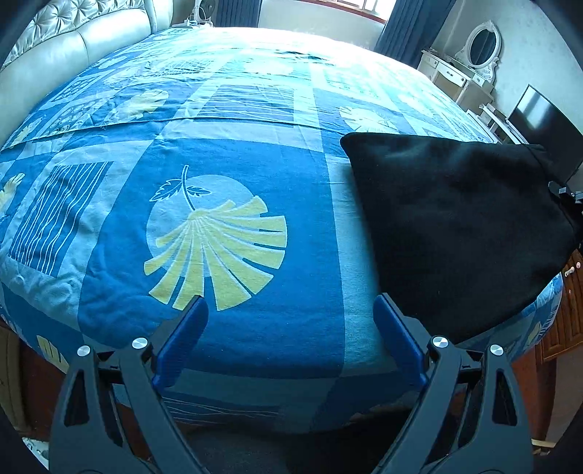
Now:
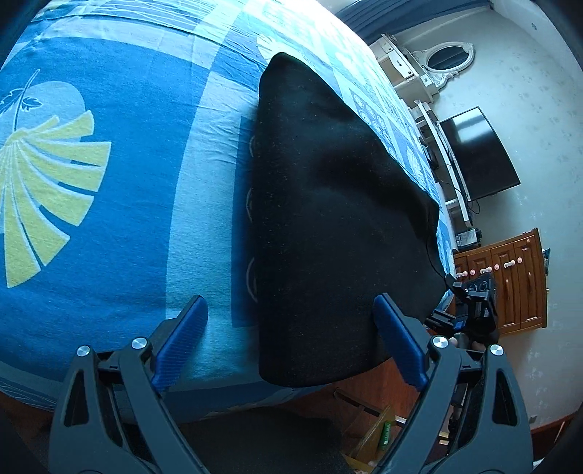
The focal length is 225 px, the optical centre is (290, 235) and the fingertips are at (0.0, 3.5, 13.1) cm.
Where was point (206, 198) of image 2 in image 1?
[356, 244]
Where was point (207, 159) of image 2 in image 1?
[350, 219]
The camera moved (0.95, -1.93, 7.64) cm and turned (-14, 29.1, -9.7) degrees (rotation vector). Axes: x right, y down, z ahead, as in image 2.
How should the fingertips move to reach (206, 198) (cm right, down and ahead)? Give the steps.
In image 1: (356, 244)
Lens distortion: too large to triangulate
Depth by eye ≈ 12.8 cm
Right of the camera ≈ -5.1 cm
Down from the camera ≈ -2.3 cm
Offset = (right, down, depth) - fingertips = (-5.1, -2.3, 12.8) - (0.0, 3.5, 13.1) = (-5.1, -5.8, -0.3) cm
Between the fingers? no
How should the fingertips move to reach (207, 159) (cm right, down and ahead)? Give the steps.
In image 1: (350, 219)
Lens distortion: too large to triangulate
Depth by eye ≈ 13.5 cm
Right of the camera ≈ -5.5 cm
Down from the camera ≈ -5.0 cm
Offset = (right, down, depth) - fingertips = (-5.5, -5.0, 13.5) - (0.0, 3.5, 13.1) = (-5.5, -8.5, 0.4) cm
Between the fingers? no
